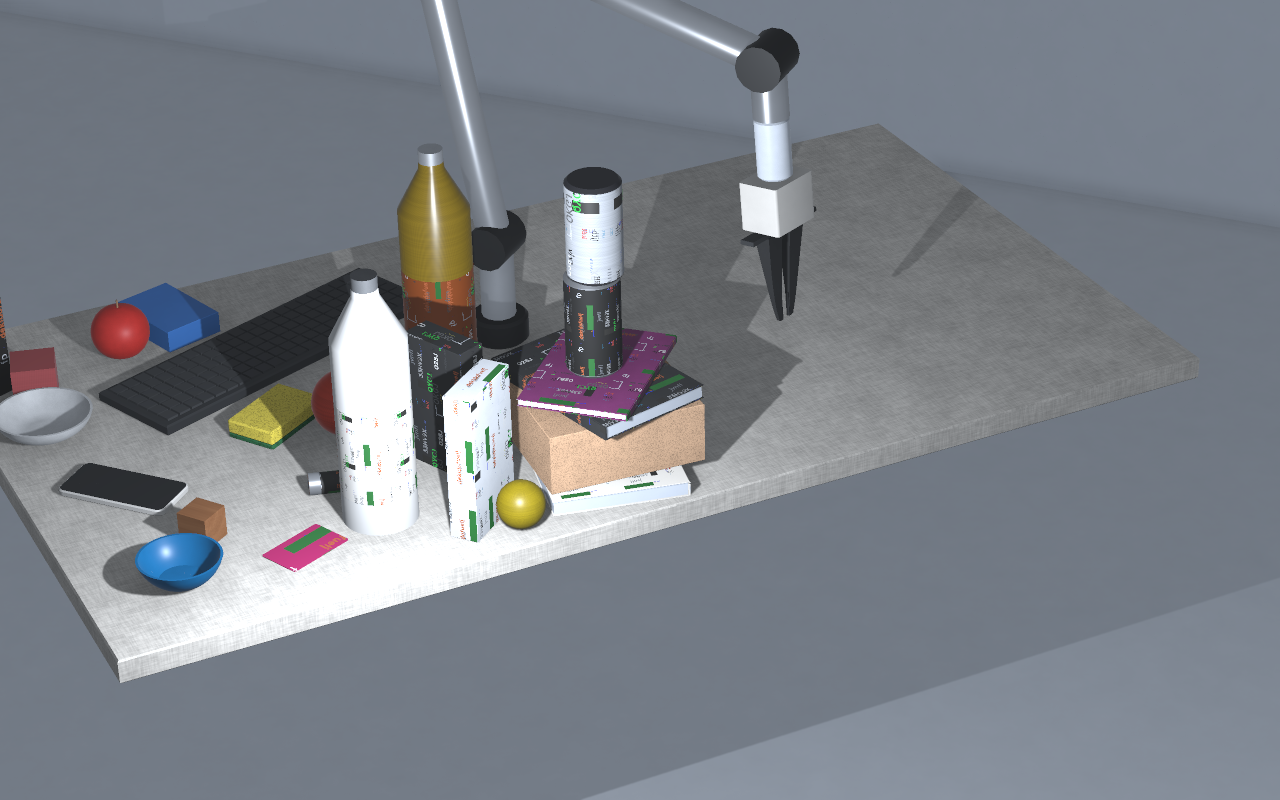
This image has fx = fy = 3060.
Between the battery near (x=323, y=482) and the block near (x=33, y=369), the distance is 0.43 meters.
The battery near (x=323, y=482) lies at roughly 3.54 meters from the camera.
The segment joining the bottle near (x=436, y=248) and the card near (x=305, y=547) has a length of 0.42 meters.
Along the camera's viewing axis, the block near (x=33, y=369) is 3.71 meters out.
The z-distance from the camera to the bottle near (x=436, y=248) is 3.65 meters.
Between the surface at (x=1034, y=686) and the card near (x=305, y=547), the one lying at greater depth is the surface at (x=1034, y=686).
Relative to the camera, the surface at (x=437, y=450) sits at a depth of 3.58 meters.
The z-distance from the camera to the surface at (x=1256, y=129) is 6.08 meters.
